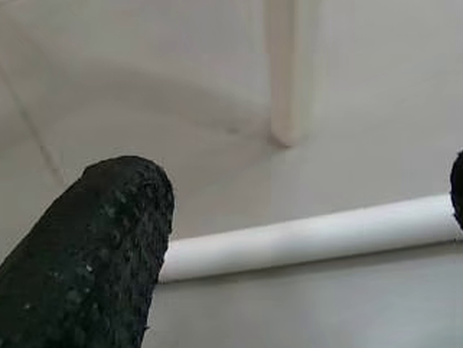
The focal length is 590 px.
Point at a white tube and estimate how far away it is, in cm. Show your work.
Position in the image: (413, 223)
Endpoints: (305, 219), (311, 260)
Span in the image = sqrt((311 - 305)^2 + (260 - 219)^2) = 41 px
Actual span: about 3.5 cm
Depth = focal length * actual span / span in the image = 590 * 3.5 / 41 = 50.4 cm
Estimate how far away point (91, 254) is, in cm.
6.9
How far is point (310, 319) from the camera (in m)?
0.45
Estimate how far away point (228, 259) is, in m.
0.46
